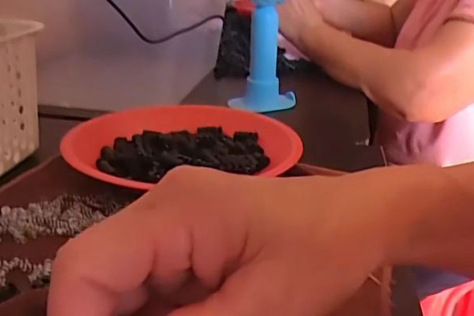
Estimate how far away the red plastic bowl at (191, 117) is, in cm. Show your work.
Edge pixels: (61, 156), (296, 132)
Real span ≈ 21.0 cm
Apparent span = √((296 − 61)² + (156 − 132)²) = 236 px
Focal length ≈ 500 px
Distance from the camera = focal length × real span / apparent span = 500 × 21.0 / 236 = 44.5 cm
